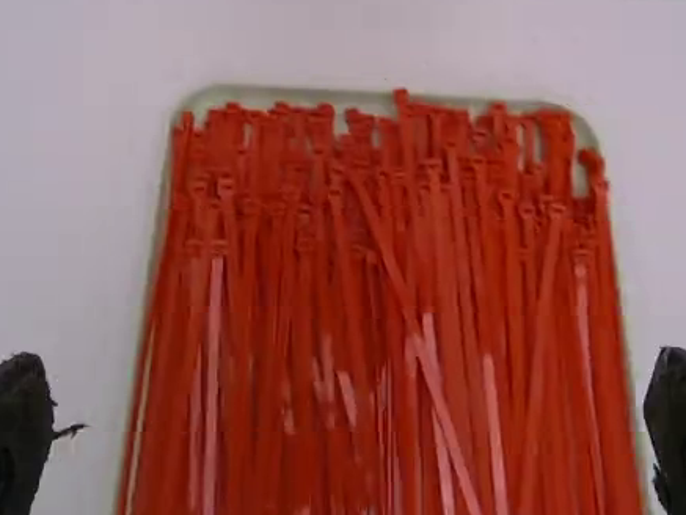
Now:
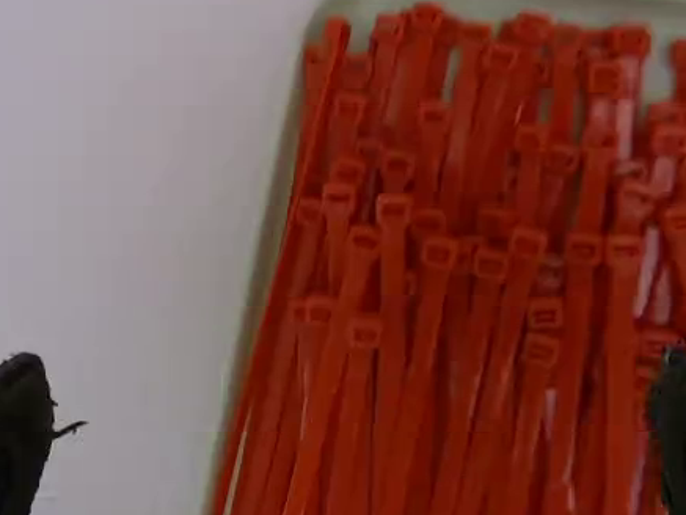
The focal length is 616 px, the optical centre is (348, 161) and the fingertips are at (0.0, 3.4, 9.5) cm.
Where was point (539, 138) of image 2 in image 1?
[291, 154]
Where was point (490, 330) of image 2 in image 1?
[280, 241]
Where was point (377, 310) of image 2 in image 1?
[223, 237]
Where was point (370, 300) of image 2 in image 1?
[219, 233]
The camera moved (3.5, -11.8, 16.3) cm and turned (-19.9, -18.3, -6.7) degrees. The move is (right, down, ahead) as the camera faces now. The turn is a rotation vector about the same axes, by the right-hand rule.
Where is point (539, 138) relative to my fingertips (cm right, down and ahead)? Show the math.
In image 1: (291, 154)
Lens distortion: small
Without the rotation = (291, 154) rotated by (19.9, 18.3, 6.7) degrees = (510, -69)
Shift in y = -69 - 138 = -207 px
Pixels from centre = -69 - 161 = -230 px
Depth = (focal length * move down - pixels from centre * move ahead) / shift = (616 * (-11.8) - (-230) * 16.3) / (-207) = (-7268.8 - (-3749)) / (-207) = -3519.8 / (-207) = 17.0 cm
Right of the camera = (x - centre x) * depth / focal length = (539 - 348) * 17.0 / 616 = 5.3 cm
Down from the camera = (y - centre y) * depth / focal length = (138 - 161) * 17.0 / 616 = -0.6 cm
From the fingertips = (right, down, depth) - fingertips = (5.3, -0.6, 17.0) - (0.0, 3.4, 9.5) = (5.3, -4.0, 7.5) cm
Between the fingers? no
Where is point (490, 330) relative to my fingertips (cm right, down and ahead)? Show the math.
In image 1: (280, 241)
Lens distortion: small
Without the rotation = (280, 241) rotated by (19.9, 18.3, 6.7) degrees = (485, 26)
Shift in y = 26 - 330 = -304 px
Pixels from centre = 26 - 161 = -135 px
Depth = (focal length * move down - pixels from centre * move ahead) / shift = (616 * (-11.8) - (-135) * 16.3) / (-304) = (-7268.8 - (-2200.5)) / (-304) = -5068.3 / (-304) = 16.7 cm
Right of the camera = (x - centre x) * depth / focal length = (490 - 348) * 16.7 / 616 = 3.8 cm
Down from the camera = (y - centre y) * depth / focal length = (330 - 161) * 16.7 / 616 = 4.6 cm
From the fingertips = (right, down, depth) - fingertips = (3.8, 4.6, 16.7) - (0.0, 3.4, 9.5) = (3.8, 1.2, 7.2) cm
Between the fingers? no
